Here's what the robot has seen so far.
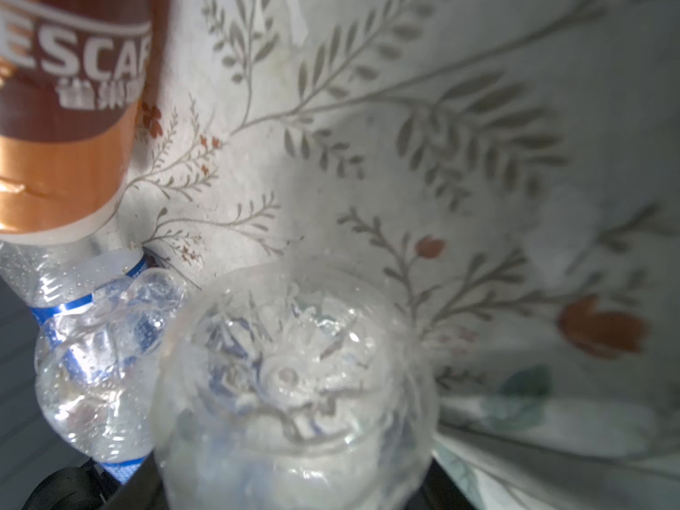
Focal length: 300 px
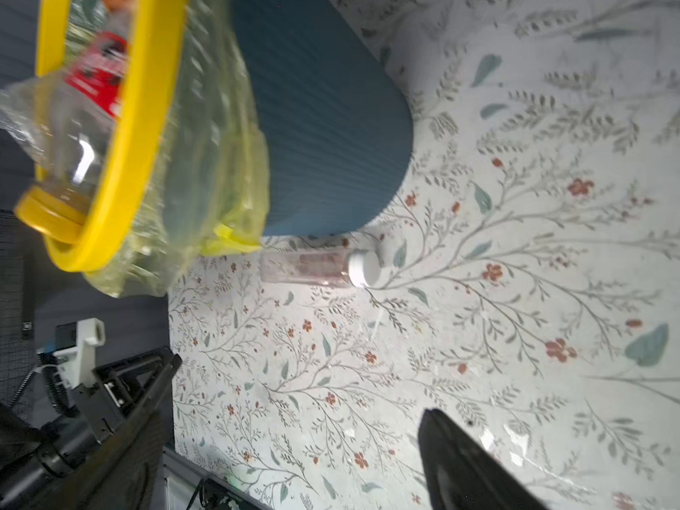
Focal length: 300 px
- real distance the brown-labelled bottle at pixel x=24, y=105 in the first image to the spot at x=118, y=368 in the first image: 82 millimeters
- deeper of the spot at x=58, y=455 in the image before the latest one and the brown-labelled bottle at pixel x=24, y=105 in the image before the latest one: The spot at x=58, y=455 in the image before the latest one
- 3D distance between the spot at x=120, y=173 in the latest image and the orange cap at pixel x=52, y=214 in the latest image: 96 millimeters
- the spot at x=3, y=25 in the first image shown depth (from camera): 52 millimeters
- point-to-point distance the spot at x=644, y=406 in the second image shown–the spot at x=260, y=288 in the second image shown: 432 millimeters
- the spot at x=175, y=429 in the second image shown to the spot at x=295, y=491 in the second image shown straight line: 391 millimeters
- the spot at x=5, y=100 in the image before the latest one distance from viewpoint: 60 millimeters
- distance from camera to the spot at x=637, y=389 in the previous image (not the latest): 66 millimeters
